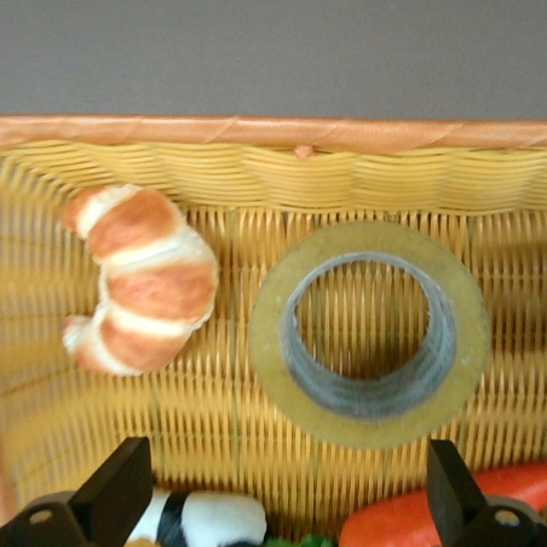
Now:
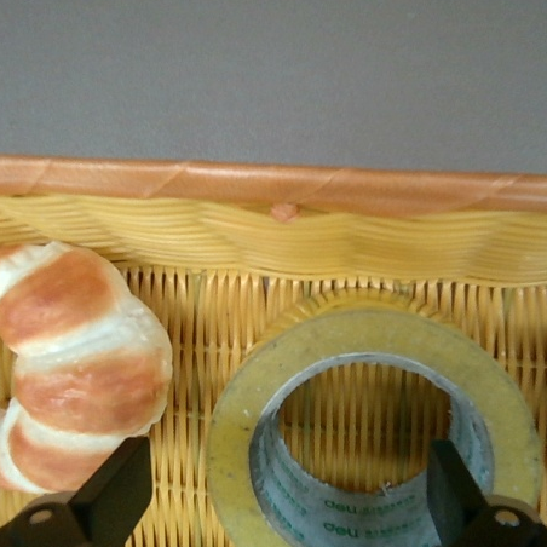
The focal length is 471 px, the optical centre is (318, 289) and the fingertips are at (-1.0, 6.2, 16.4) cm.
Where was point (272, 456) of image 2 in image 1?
[294, 344]
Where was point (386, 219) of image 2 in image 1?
[376, 156]
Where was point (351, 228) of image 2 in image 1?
[351, 164]
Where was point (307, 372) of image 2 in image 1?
[321, 268]
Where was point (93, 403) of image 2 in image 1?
[166, 296]
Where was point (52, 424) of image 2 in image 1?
[137, 312]
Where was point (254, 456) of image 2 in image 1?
[283, 331]
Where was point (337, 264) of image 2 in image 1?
[340, 198]
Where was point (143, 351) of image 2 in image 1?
[199, 261]
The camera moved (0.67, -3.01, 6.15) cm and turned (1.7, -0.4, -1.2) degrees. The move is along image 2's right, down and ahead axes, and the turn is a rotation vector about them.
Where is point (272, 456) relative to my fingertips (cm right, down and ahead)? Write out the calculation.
In image 1: (294, 344)
Lens distortion: small
Without the rotation = (294, 344) rotated by (-1.7, 0.4, 1.2) degrees = (296, 358)
Disparity in y = 358 - 456 = -98 px
Pixels from centre = 358 - 289 = 69 px
Depth = (focal length * move down - pixels from centre * move ahead) / disparity = (471 * (-3.01) - 69 * 6.15) / (-98) = (-1417.71 - 424.35) / (-98) = -1842.06 / (-98) = 18.8 cm
Right of the camera = (x - centre x) * depth / focal length = (272 - 318) * 18.8 / 471 = -1.8 cm
Down from the camera = (y - centre y) * depth / focal length = (456 - 289) * 18.8 / 471 = 6.7 cm
From the fingertips = (right, down, depth) - fingertips = (-1.8, 6.7, 18.8) - (-1.0, 6.2, 16.4) = (-0.8, 0.5, 2.4) cm
Would the fingertips close on that exact spot? no
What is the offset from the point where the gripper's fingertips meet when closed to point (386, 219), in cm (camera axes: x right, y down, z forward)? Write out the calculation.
In image 1: (376, 156)
Lens distortion: small
Without the rotation = (376, 156) rotated by (-1.7, 0.4, 1.2) degrees = (381, 172)
Disparity in y = 172 - 219 = -47 px
Pixels from centre = 172 - 289 = -117 px
Depth = (focal length * move down - pixels from centre * move ahead) / disparity = (471 * (-3.01) - (-117) * 6.15) / (-47) = (-1417.71 - (-719.55)) / (-47) = -698.16 / (-47) = 14.9 cm
Right of the camera = (x - centre x) * depth / focal length = (386 - 318) * 14.9 / 471 = 2.2 cm
Down from the camera = (y - centre y) * depth / focal length = (219 - 289) * 14.9 / 471 = -2.2 cm
From the fingertips = (right, down, depth) - fingertips = (2.2, -2.2, 14.9) - (-1.0, 6.2, 16.4) = (3.2, -8.4, -1.5) cm
Would the fingertips close on that exact spot? no
